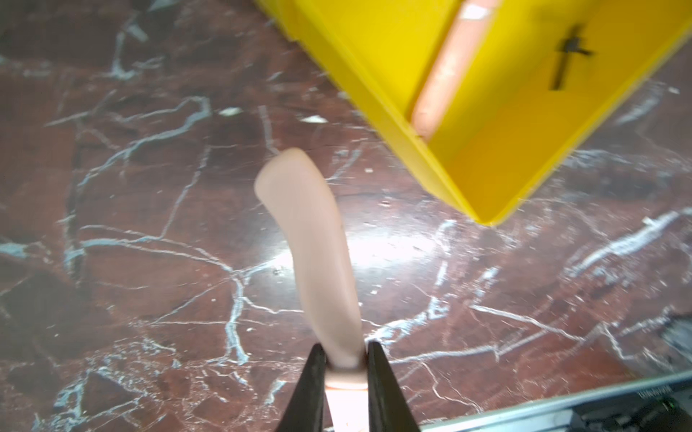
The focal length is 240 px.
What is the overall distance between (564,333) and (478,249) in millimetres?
149

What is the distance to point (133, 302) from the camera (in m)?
0.174

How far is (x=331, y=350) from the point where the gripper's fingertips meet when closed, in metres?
0.016

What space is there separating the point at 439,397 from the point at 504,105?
0.856 ft

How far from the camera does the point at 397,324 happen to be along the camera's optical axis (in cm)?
21.3

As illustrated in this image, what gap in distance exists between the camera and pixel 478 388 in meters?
0.254

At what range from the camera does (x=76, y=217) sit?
152 millimetres

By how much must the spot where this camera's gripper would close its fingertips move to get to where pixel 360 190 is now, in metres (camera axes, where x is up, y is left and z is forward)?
(0.066, -0.010, 0.076)

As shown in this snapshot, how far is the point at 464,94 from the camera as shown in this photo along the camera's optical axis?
6.19 inches

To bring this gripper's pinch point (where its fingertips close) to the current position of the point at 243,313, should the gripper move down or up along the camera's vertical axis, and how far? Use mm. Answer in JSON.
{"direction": "down", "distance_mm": 21}

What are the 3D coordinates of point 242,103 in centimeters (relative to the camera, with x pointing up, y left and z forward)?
(6.3, 6.1, 14.5)

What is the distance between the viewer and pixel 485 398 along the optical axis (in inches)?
10.27

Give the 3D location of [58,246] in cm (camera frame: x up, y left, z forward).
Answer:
(-1.9, 18.5, 15.6)

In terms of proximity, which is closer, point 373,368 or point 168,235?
point 373,368

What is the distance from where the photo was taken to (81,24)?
0.124 metres

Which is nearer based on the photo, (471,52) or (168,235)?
(471,52)

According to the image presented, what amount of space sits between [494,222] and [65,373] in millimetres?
313

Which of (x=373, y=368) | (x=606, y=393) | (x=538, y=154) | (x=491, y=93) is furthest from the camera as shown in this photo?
(x=606, y=393)

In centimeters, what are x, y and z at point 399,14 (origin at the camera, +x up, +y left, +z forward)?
(10.7, -3.1, 13.8)

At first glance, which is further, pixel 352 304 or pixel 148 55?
pixel 148 55

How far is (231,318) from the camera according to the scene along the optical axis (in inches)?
7.44

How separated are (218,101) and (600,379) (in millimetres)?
460

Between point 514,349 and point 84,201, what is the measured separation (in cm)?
37.0

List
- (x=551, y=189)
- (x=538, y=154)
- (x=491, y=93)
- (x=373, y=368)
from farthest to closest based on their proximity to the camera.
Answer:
(x=551, y=189) > (x=491, y=93) > (x=538, y=154) > (x=373, y=368)

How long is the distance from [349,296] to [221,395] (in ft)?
0.691

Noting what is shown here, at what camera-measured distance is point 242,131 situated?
149 millimetres

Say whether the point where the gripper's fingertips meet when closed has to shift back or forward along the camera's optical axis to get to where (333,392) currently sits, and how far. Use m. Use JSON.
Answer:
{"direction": "back", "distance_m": 0.026}
